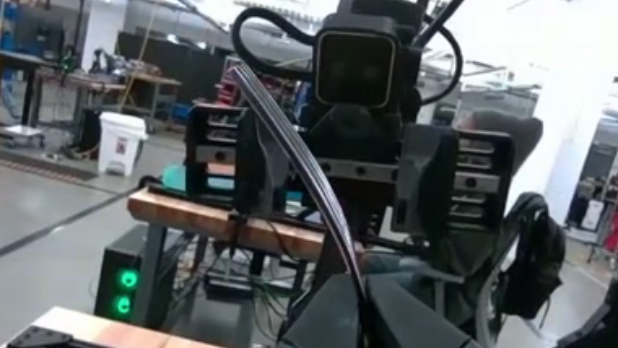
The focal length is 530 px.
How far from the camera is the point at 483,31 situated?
5188mm

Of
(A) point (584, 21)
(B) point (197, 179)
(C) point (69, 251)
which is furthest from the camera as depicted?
(A) point (584, 21)

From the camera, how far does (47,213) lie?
3.980 meters

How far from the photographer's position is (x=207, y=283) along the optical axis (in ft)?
9.003

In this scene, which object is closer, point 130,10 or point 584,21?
point 584,21

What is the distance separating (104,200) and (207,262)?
2170mm

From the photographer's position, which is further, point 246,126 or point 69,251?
point 69,251

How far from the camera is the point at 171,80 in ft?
17.999

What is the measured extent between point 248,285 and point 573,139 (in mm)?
3674

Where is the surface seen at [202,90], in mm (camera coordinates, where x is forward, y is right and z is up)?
(5548, -1106, 862)

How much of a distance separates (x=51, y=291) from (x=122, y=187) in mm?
2452

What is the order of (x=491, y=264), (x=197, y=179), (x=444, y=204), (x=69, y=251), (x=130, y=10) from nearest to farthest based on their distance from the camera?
1. (x=444, y=204)
2. (x=197, y=179)
3. (x=491, y=264)
4. (x=69, y=251)
5. (x=130, y=10)

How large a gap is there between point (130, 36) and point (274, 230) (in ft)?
14.390

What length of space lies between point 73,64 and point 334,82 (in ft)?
18.696

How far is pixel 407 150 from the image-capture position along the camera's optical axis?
27.9 cm

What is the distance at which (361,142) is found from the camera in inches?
12.12

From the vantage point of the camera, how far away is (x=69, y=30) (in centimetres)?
538.6

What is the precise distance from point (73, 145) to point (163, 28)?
1.557 m

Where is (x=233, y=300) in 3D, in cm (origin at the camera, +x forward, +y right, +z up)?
(272.6, -39.6, -66.2)

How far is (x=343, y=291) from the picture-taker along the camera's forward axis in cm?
9.4

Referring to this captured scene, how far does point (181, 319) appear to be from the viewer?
254.4 centimetres

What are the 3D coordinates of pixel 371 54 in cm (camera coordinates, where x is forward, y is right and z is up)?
(29.9, 3.5, 6.6)

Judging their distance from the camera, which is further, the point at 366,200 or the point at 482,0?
the point at 482,0
